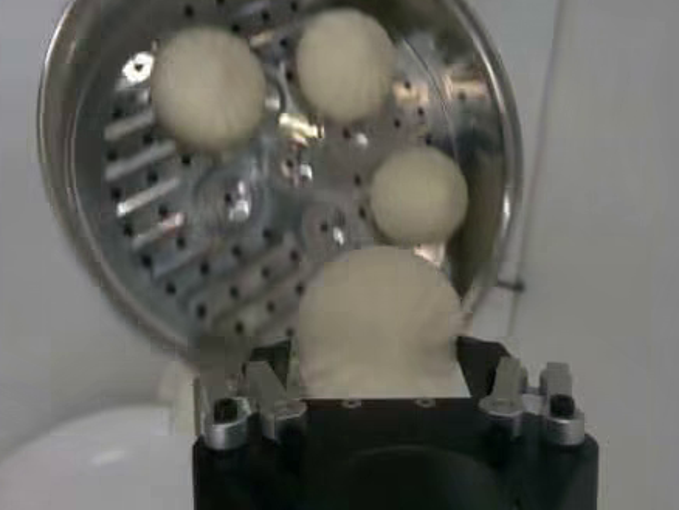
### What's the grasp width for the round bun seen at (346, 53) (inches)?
It measures about 2.7 in.

